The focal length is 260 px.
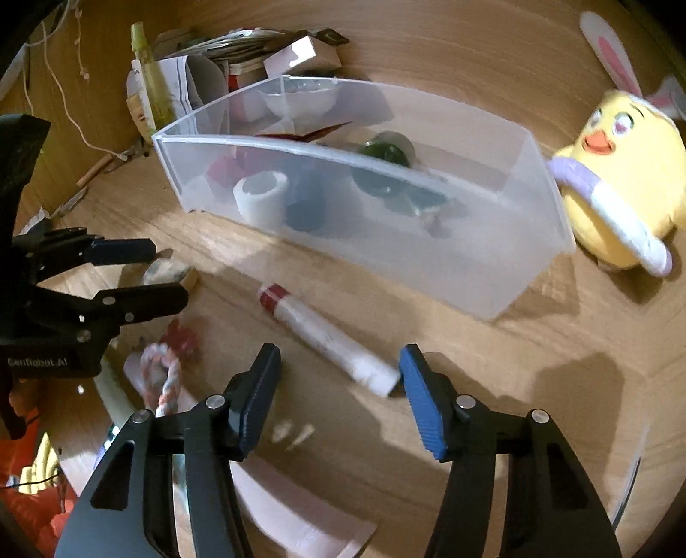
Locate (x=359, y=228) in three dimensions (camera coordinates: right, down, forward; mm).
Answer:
(11, -29, 133)

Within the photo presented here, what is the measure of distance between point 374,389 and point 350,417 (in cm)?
1.8

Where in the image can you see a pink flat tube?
(300, 515)

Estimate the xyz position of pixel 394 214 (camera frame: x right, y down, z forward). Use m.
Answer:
(0.025, -0.032, 0.115)

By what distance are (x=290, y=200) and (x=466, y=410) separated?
12.9cm

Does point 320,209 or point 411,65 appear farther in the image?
point 411,65

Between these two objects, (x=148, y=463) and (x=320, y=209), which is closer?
(x=148, y=463)

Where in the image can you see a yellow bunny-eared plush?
(622,189)

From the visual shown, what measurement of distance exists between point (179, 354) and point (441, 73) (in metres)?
0.378

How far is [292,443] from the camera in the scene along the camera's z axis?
0.106m

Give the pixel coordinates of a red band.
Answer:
(273, 297)

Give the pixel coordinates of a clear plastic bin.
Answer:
(472, 266)

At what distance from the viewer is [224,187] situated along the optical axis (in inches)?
6.18

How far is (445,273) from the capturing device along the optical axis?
13.0 centimetres

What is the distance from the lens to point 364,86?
19.5 centimetres

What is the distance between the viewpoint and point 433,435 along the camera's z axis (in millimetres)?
68

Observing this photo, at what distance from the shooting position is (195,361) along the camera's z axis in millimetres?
128

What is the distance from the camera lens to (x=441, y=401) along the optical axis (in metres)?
0.076

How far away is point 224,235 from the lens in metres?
0.182

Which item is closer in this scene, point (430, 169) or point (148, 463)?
point (148, 463)

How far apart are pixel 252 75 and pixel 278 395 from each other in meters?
0.357
